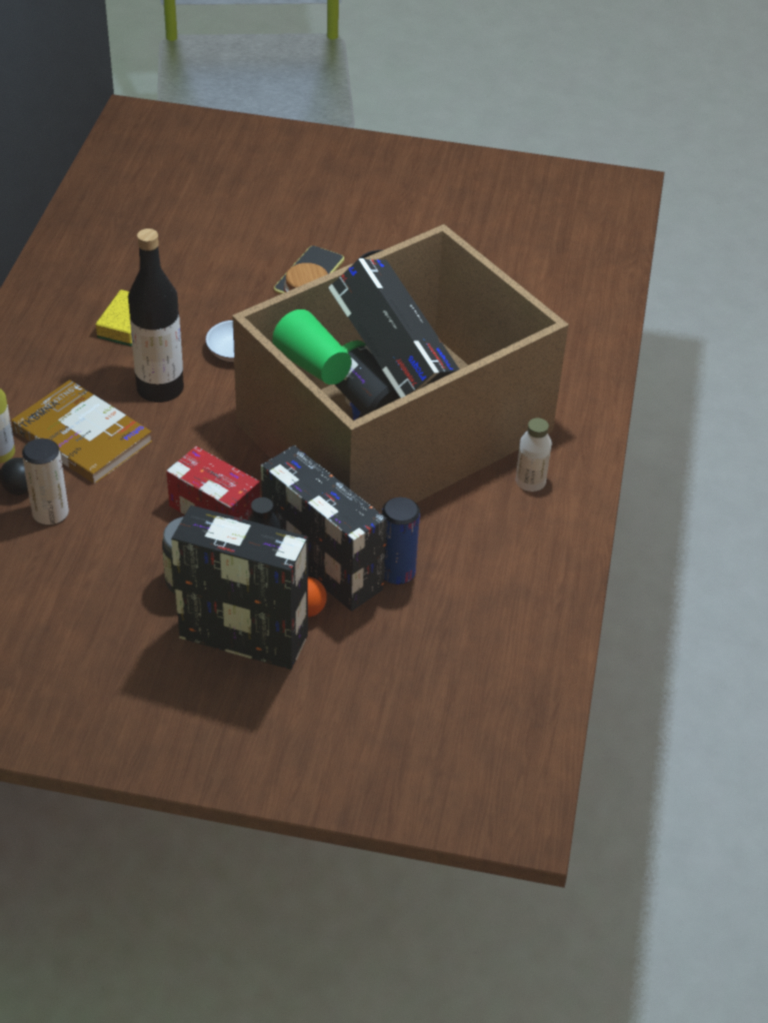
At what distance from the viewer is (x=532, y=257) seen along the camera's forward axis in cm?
295.3

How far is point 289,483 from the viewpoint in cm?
233.1

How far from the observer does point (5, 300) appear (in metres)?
2.82

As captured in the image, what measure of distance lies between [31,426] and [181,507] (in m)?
0.29

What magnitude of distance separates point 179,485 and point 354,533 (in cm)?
32.3

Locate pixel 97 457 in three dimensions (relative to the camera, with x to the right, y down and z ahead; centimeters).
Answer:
(-43.6, -8.3, 253.6)

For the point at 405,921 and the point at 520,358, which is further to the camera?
the point at 405,921

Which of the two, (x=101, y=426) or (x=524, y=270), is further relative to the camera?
(x=524, y=270)

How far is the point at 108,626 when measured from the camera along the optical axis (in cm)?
233.4

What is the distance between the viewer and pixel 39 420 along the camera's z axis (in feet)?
8.49

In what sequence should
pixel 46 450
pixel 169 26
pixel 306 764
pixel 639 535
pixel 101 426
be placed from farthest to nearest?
1. pixel 169 26
2. pixel 639 535
3. pixel 101 426
4. pixel 46 450
5. pixel 306 764

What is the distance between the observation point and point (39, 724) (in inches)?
87.16

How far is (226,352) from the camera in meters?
2.74

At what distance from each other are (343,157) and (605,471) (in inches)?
36.49

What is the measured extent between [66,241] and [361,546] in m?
0.99

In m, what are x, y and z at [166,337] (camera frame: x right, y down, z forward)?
(-0.335, -0.269, 2.567)

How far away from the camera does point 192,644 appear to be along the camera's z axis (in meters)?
2.32
